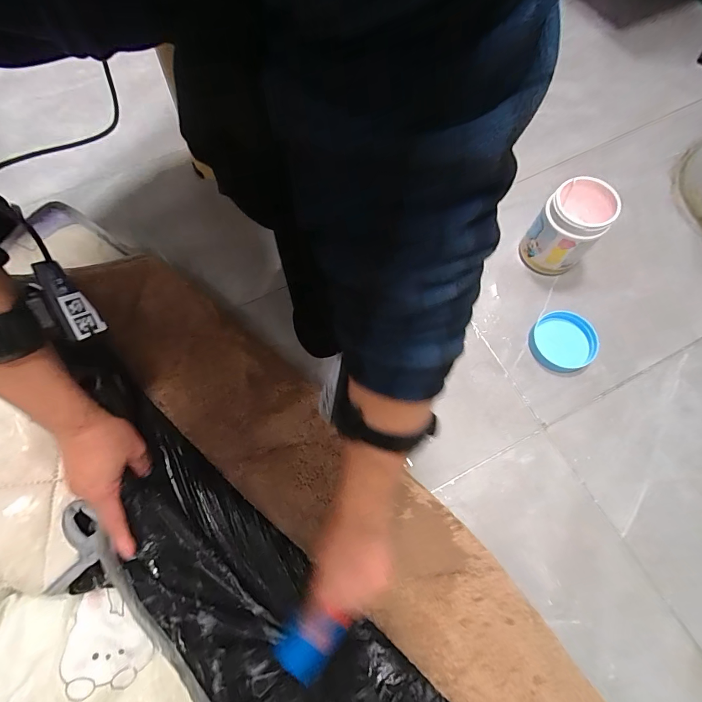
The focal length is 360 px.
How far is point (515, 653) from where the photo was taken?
0.346 metres

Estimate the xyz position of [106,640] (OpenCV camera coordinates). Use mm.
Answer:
(-275, 325, 404)

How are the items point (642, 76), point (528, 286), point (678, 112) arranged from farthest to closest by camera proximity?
point (642, 76)
point (678, 112)
point (528, 286)

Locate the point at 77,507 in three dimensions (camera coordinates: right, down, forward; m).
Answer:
(-0.307, 0.176, 0.404)

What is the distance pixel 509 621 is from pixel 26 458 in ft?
1.775

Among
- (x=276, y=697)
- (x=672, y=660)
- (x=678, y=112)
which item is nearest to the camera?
(x=276, y=697)

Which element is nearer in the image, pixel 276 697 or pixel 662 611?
pixel 276 697

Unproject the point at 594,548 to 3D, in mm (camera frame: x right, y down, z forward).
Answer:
(324, 263, 478)

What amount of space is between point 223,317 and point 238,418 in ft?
0.528

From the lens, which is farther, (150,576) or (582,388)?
(582,388)

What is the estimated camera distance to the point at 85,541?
0.397 meters

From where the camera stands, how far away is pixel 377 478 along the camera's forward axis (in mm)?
301

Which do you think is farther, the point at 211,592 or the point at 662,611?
the point at 662,611

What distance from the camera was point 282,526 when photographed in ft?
1.359

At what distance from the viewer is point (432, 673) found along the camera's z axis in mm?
340

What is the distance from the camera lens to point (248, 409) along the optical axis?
478 millimetres

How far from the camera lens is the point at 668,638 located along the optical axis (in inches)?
17.22

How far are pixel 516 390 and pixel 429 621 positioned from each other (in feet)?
1.097

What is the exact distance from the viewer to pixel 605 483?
0.496 meters

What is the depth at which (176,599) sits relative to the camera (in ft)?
1.192

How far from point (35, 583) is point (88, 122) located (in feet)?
2.909

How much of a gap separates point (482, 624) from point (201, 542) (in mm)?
308

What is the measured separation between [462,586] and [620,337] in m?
0.463
